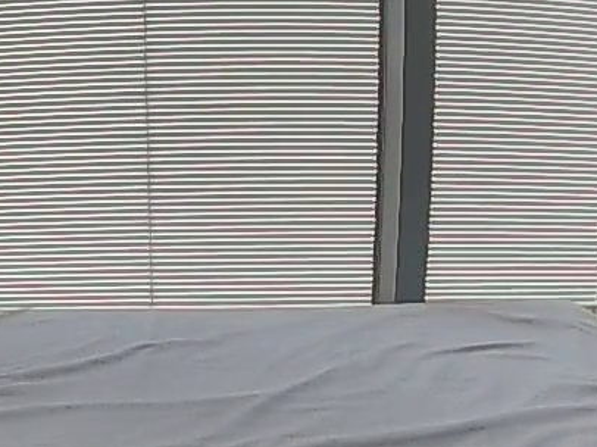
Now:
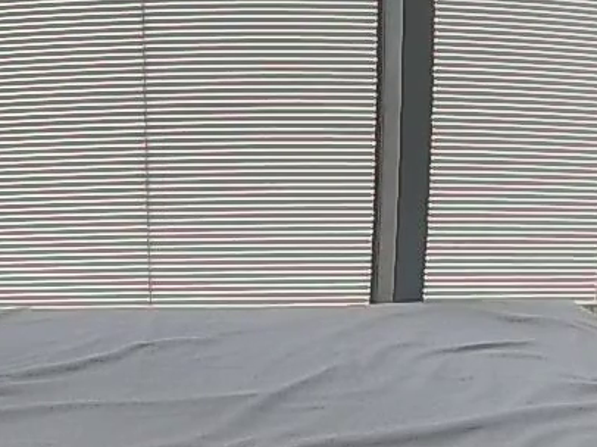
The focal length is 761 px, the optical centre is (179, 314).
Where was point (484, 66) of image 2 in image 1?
[484, 66]
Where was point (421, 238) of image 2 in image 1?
[423, 239]
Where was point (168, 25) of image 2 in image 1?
[170, 26]
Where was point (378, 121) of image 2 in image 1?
[380, 122]
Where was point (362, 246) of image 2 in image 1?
[364, 246]
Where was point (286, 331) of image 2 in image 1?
[288, 332]
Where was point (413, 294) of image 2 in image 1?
[415, 295]
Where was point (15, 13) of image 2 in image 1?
[17, 14]
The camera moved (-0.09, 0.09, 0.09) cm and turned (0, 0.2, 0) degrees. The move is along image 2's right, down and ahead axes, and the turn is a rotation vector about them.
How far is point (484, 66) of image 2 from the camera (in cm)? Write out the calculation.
Match in image 1: (484, 66)
Lens distortion: too large to triangulate
Estimated depth: about 141.2 cm
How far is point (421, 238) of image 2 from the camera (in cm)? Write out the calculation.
Match in image 1: (423, 239)
Lens distortion: too large to triangulate
Estimated depth: about 147.4 cm
